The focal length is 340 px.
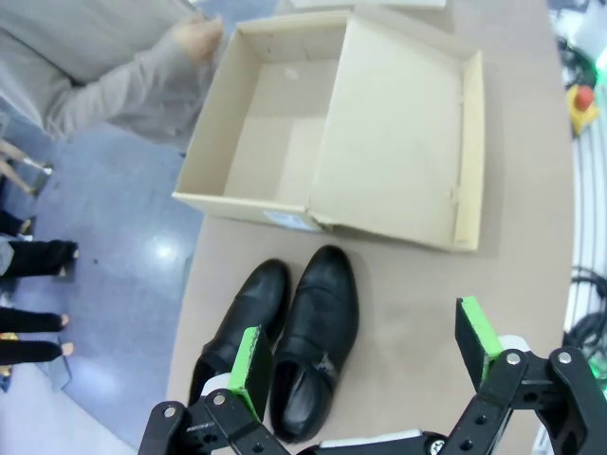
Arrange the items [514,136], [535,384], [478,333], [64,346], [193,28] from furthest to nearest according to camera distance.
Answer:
1. [64,346]
2. [193,28]
3. [514,136]
4. [478,333]
5. [535,384]

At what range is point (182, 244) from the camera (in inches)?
68.41

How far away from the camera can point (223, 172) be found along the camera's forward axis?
573mm

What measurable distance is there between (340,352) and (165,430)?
366mm

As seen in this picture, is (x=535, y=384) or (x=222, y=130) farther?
(x=222, y=130)

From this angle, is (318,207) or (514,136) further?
(514,136)

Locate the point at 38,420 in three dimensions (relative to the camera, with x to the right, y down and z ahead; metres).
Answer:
(-2.301, 1.612, 1.975)

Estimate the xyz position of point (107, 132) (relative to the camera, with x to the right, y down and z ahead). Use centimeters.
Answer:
(-149.0, -76.1, 221.8)

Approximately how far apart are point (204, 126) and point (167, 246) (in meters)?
1.419

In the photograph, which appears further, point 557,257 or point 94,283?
point 94,283

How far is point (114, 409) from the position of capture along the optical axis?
5.591 ft

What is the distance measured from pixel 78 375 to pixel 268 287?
2.248 metres

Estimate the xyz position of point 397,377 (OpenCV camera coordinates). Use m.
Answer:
(0.127, 0.198, 0.433)

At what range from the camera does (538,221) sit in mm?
412

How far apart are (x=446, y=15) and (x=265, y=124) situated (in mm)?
416

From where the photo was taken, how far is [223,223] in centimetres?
57.4

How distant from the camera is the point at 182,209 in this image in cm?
178.6

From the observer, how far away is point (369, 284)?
1.556 ft

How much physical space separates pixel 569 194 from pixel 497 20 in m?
0.363

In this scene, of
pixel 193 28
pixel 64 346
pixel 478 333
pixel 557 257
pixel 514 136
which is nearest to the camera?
pixel 478 333

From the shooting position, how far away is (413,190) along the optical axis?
1.429 feet

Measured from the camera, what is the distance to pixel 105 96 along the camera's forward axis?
1.664 feet

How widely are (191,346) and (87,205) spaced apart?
2.127m
